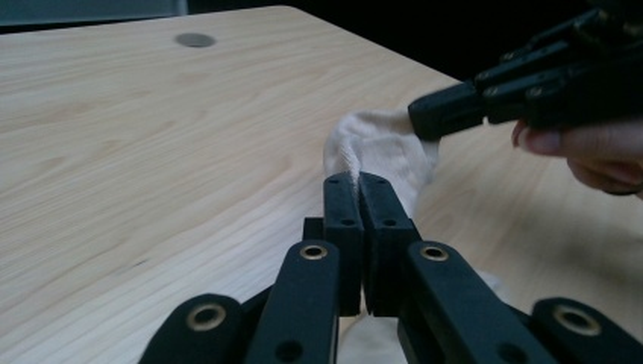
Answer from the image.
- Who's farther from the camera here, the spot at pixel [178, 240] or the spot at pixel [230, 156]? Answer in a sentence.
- My answer is the spot at pixel [230, 156].
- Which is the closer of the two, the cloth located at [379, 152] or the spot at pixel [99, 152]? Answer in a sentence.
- The closer one is the cloth located at [379, 152].
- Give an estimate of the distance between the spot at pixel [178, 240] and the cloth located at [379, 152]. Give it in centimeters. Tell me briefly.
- 13.3 cm or so.
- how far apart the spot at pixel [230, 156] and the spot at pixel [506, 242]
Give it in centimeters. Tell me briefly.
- Roughly 22.8 cm in a straight line.
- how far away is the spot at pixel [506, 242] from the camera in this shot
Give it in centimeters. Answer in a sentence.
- I'd say 25.1 cm.
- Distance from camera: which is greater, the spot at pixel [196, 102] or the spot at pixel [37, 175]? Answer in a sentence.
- That's the spot at pixel [196, 102].
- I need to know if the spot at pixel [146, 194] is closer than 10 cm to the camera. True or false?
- False
